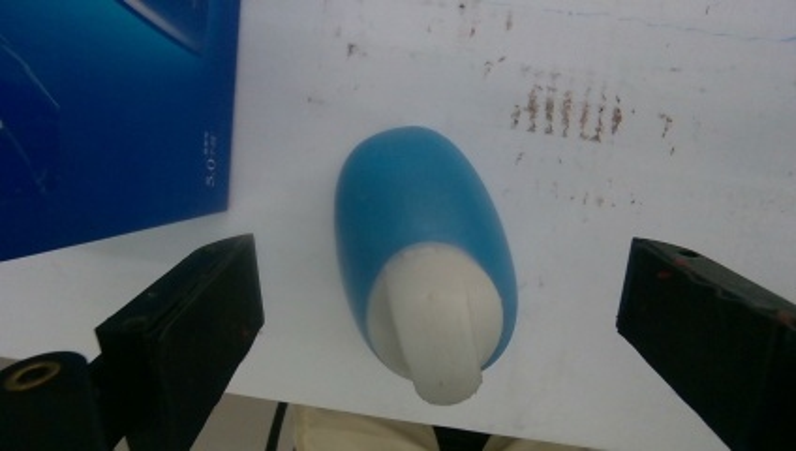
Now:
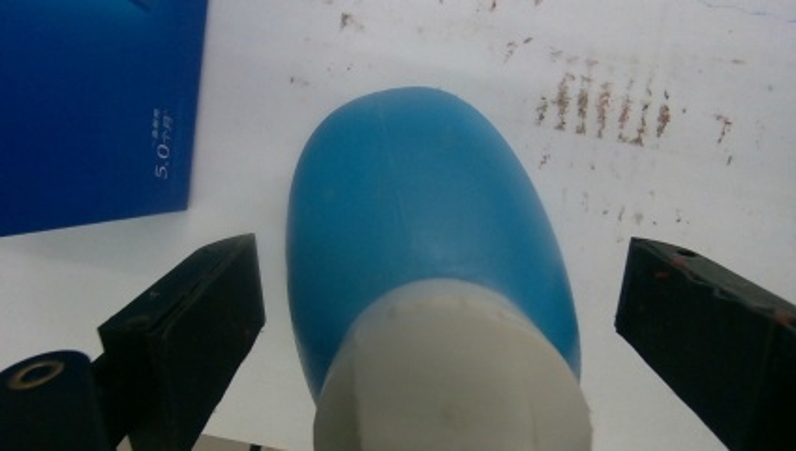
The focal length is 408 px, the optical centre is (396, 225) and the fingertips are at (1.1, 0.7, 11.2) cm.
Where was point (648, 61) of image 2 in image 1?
[601, 72]
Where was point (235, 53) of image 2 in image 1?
[262, 79]
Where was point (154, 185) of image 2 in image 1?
[203, 192]
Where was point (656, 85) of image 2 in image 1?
[609, 91]
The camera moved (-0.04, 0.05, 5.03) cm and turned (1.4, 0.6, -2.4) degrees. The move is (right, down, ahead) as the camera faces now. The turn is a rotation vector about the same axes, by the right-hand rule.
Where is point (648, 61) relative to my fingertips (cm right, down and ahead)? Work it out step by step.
Match in image 1: (601, 72)
Lens distortion: small
Without the rotation = (601, 72) rotated by (-1.4, -0.6, 2.4) degrees = (600, 93)
Shift in x = 600 − 648 = -48 px
Pixels from centre = 600 − 396 = 204 px
Depth = (focal length × move right − pixels from centre × move ahead) / shift = (408 × (-0.04) − 204 × 5.03) / (-48) = (-16.32 − 1026.12) / (-48) = -1042.44 / (-48) = 21.7 cm
Right of the camera ≈ 13.6 cm
Down from the camera ≈ -8.8 cm
From the fingertips = (right, down, depth) − fingertips = (13.6, -8.8, 21.7) − (1.1, 0.7, 11.2) = (12.5, -9.5, 10.5) cm
Between the fingers? no
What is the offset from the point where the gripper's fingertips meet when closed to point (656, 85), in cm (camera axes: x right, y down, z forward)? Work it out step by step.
Match in image 1: (609, 91)
Lens distortion: small
Without the rotation = (609, 91) rotated by (-1.4, -0.6, 2.4) degrees = (607, 111)
Shift in x = 607 − 656 = -49 px
Pixels from centre = 607 − 396 = 211 px
Depth = (focal length × move right − pixels from centre × move ahead) / shift = (408 × (-0.04) − 211 × 5.03) / (-49) = (-16.32 − 1061.33) / (-49) = -1077.65 / (-49) = 22.0 cm
Right of the camera ≈ 14.2 cm
Down from the camera ≈ -7.7 cm
From the fingertips = (right, down, depth) − fingertips = (14.2, -7.7, 22.0) − (1.1, 0.7, 11.2) = (13.1, -8.4, 10.8) cm
Between the fingers? no
